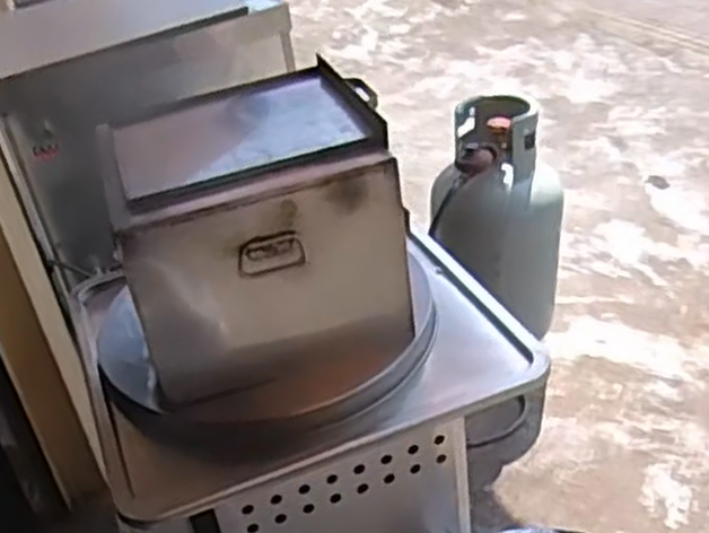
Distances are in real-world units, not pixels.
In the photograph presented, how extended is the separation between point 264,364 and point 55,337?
36.20 inches

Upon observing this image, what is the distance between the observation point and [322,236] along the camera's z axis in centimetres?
111.8

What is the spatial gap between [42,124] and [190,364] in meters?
0.954

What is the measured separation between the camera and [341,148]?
3.703 feet

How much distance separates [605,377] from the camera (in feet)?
7.562

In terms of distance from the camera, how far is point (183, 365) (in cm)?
116.7

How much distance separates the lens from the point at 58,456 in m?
1.773

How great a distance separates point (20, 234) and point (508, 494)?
124.7 centimetres

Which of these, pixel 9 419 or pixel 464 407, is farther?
pixel 9 419

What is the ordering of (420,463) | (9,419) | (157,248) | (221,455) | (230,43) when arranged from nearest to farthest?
(157,248)
(221,455)
(420,463)
(9,419)
(230,43)

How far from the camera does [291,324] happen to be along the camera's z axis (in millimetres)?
1159

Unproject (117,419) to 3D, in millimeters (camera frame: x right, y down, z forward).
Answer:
(-335, 217, 1211)

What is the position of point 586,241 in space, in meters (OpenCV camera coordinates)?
(0.730, -0.079, 2.847)

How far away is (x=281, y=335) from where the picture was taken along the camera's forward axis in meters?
1.159

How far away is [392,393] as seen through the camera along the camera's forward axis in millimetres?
1245

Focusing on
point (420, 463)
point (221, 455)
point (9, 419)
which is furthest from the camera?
point (9, 419)

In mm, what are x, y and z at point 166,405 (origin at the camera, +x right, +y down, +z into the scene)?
(-261, 193, 1189)

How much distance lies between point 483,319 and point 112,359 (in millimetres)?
545

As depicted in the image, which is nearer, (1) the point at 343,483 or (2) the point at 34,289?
(1) the point at 343,483

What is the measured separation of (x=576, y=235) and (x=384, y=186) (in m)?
1.874

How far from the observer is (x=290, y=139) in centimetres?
125.6

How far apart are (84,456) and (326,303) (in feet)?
3.003

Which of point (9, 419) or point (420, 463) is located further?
point (9, 419)
